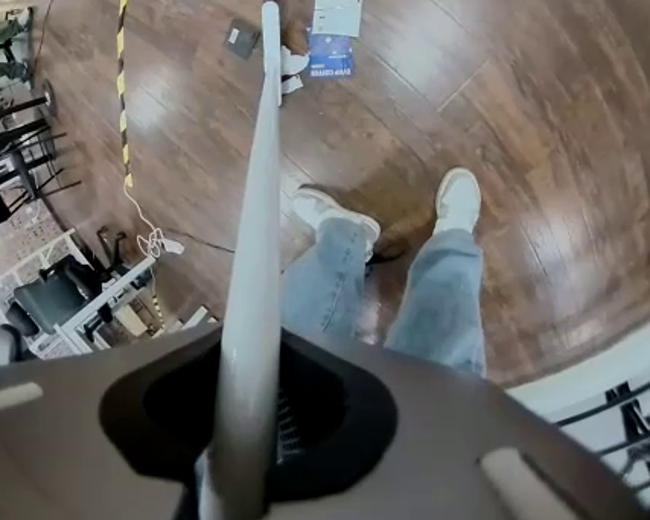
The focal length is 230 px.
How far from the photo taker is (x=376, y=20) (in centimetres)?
32.4

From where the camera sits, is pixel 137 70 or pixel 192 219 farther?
pixel 192 219

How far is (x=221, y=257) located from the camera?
1.002m

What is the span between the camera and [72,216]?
5.447 ft

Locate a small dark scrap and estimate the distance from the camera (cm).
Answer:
[242, 40], 38.1 cm

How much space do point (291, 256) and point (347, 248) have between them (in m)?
0.430

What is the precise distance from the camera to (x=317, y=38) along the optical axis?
14.43 inches

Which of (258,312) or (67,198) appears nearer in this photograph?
(258,312)

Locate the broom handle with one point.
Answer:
(259, 207)

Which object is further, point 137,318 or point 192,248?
point 137,318

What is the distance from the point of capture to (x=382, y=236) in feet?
2.228

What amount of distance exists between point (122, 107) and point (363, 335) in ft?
4.752

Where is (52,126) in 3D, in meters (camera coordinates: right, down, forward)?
(-2.096, -0.962, 0.769)

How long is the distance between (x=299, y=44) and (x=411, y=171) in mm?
398

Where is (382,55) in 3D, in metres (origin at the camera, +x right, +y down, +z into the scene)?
(0.150, -0.408, 0.373)

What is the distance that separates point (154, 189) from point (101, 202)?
0.889 metres

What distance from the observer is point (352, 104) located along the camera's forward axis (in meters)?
0.459

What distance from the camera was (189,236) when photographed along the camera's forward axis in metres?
0.984

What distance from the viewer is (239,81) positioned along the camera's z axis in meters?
0.460
